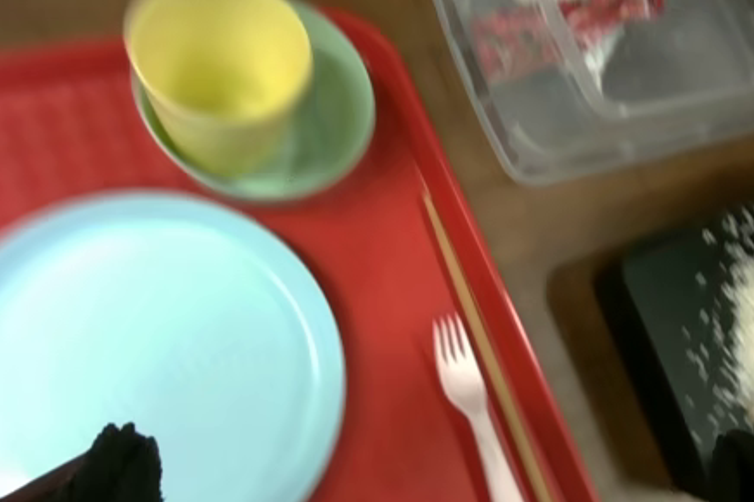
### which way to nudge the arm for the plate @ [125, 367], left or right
left

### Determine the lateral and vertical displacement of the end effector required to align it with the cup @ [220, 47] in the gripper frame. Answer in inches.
left: 4.2 inches, up: 1.8 inches

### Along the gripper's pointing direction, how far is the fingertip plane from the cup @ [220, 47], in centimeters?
approx. 22.4 centimeters

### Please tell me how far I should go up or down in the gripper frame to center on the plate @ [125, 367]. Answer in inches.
down: 3.7 inches

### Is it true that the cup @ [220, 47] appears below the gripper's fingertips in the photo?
no

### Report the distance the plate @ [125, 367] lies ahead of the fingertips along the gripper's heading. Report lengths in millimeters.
approx. 154 millimeters

